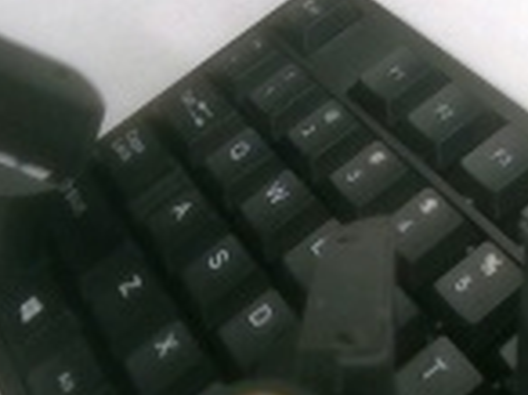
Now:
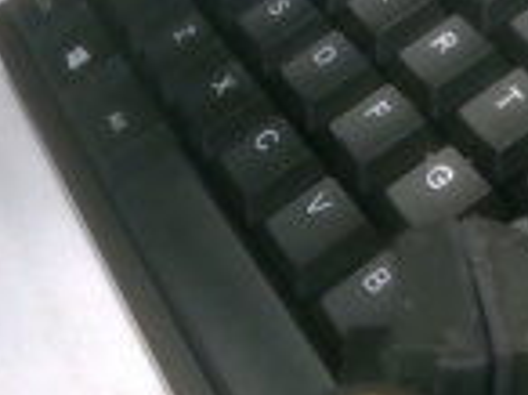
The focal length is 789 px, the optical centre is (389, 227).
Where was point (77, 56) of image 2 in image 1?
[30, 307]
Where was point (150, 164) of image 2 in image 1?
out of view
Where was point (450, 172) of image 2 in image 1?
out of view
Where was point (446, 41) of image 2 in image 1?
hidden
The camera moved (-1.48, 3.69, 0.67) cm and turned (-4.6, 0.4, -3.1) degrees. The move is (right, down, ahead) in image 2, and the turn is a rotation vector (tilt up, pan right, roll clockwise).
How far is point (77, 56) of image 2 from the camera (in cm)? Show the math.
Match in image 1: (30, 307)
Lens distortion: small
Without the rotation = (30, 307) rotated by (4.6, -0.4, 3.1) degrees = (23, 224)
Disparity in y = 224 - 56 = 168 px
Pixels from centre = 224 - 227 = -3 px
Depth = (focal length × move down - pixels from centre × move ahead) / disparity = (789 × 3.69 - (-3) × 0.67) / 168 = (2911.41 - (-2.01)) / 168 = 2913.42 / 168 = 17.3 cm
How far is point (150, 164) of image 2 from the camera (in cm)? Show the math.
Match in image 1: out of view, so can't triangulate
Depth by eye ≈ 15.1 cm
